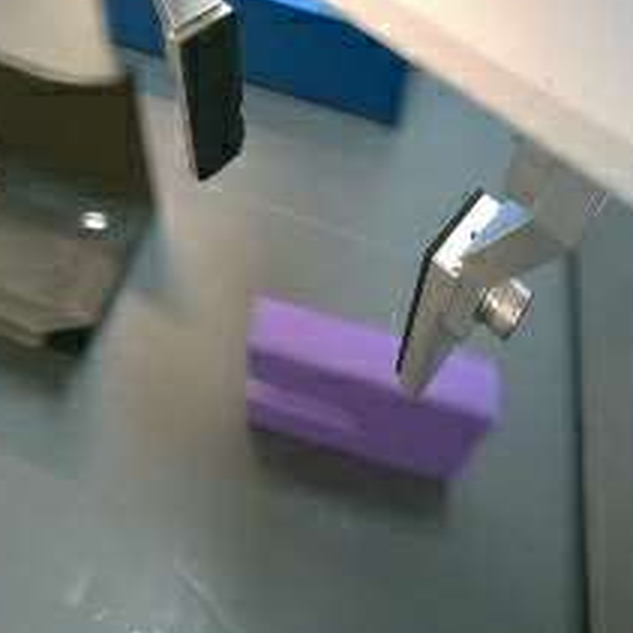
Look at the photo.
Distance between the block at 370,391 and the surface at 538,445 please
I need it in millimeters. Just the number. Don't guess: give unknown if it isn't shown.
Answer:
108
i need the depth for the surface at 388,100
I need it in millimeters. Just the number.
Answer:
331
